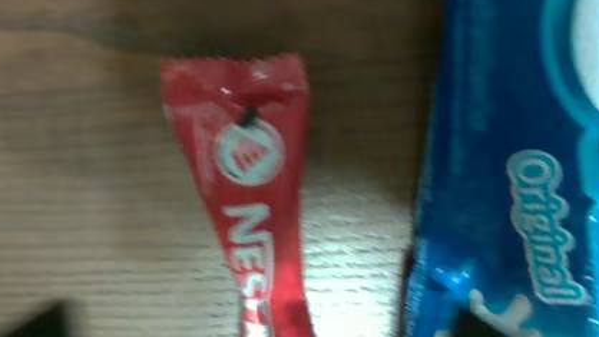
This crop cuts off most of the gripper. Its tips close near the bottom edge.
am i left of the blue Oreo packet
Yes
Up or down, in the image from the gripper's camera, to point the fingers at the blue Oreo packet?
Move the hand up.
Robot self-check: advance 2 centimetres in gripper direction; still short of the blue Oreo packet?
No
